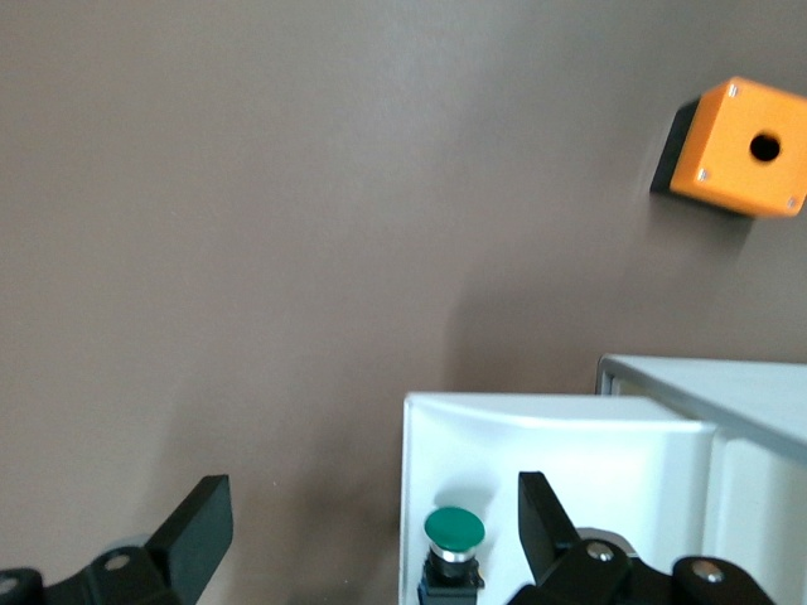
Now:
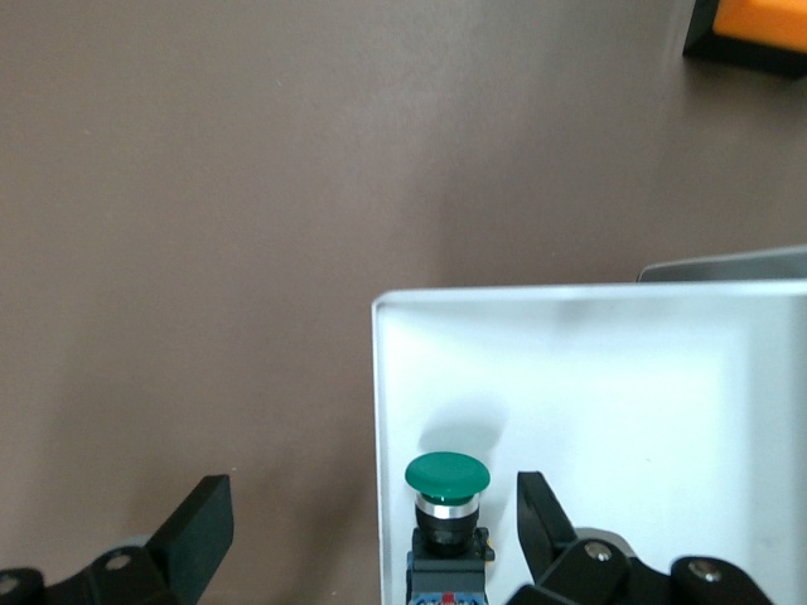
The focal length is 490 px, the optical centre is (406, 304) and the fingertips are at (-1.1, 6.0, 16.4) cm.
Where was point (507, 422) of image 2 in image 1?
[499, 489]
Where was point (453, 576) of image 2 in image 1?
[454, 599]
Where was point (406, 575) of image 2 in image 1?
[418, 592]
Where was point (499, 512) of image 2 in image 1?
[490, 548]
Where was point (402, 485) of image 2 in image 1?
[419, 530]
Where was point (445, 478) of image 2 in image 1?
[453, 533]
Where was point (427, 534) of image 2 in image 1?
[437, 569]
